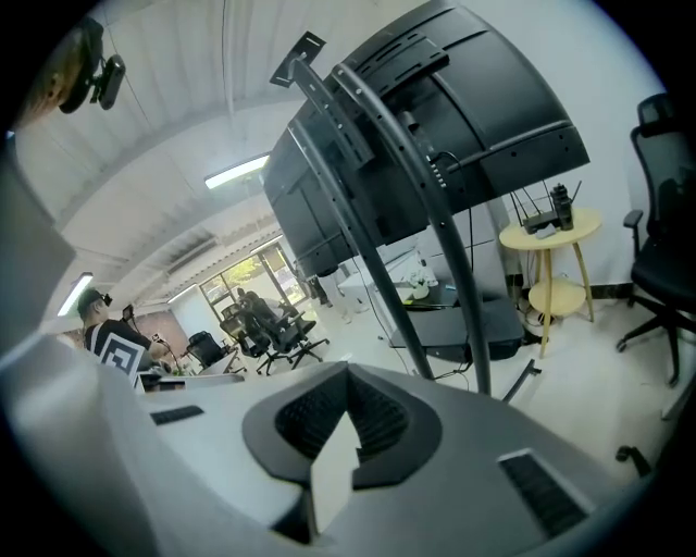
camera distance the spot at (347, 156) minus the stand at (424, 197):
0.1 m
farther object (the spot at (434, 153) | the spot at (283, 317)):
The spot at (283, 317)
the spot at (417, 264) z distance from camera:
2.3 m
the spot at (232, 298) or the spot at (301, 350) farther away:
The spot at (232, 298)
true distance the spot at (238, 258) to the stand at (424, 197):
5.6 m
the spot at (238, 258) depth from viewpoint:
4.5 m
